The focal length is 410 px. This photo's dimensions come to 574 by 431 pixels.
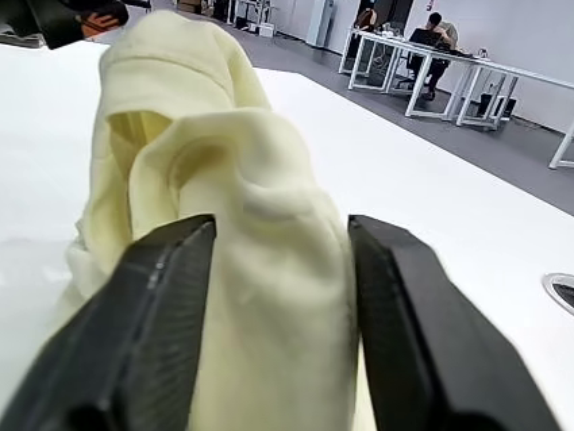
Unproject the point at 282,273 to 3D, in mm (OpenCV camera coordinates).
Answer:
(-1, 13, 89)

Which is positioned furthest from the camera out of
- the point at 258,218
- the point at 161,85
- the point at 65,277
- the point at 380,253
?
the point at 65,277

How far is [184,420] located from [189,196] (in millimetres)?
59

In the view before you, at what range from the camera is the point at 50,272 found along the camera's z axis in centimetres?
17.7

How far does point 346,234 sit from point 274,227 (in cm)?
1.6

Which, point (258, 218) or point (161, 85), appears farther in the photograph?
point (161, 85)

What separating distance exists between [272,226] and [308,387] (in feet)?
0.11

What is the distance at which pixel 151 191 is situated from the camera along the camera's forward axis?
0.384 ft

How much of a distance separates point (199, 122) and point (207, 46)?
43mm

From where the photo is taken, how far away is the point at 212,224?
3.64 inches

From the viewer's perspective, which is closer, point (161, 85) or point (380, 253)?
point (380, 253)

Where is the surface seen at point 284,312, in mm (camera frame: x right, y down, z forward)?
(-1, 20, 85)

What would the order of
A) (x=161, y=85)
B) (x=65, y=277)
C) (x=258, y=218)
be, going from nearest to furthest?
(x=258, y=218)
(x=161, y=85)
(x=65, y=277)

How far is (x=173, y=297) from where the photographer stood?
0.07 m

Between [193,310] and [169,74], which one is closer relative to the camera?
[193,310]

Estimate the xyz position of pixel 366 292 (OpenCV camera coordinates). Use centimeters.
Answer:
(1.5, 1.5, 7.8)

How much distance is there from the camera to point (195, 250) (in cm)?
7.9

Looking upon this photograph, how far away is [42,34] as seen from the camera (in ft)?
0.41

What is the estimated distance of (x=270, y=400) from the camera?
0.281ft

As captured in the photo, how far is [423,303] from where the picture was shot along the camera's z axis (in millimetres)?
63

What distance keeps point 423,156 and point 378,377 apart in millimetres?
442

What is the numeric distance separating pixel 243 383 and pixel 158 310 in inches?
1.40

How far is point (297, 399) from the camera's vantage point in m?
0.08
